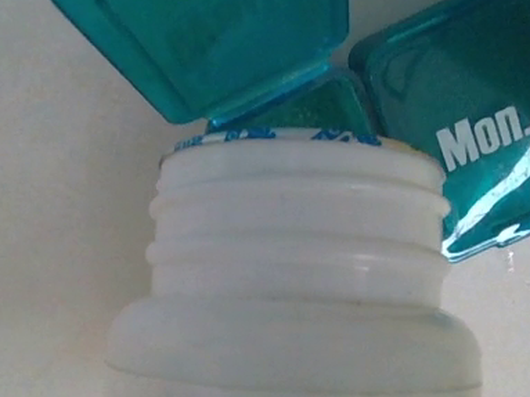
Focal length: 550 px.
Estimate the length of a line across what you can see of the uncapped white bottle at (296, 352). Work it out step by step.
True span ≈ 4.4 cm
Endpoints: (107, 352), (479, 352)
Span in the image = 479 - 107 = 372 px
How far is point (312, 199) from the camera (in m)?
0.058
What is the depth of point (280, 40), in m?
0.064
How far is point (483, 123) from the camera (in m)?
0.083
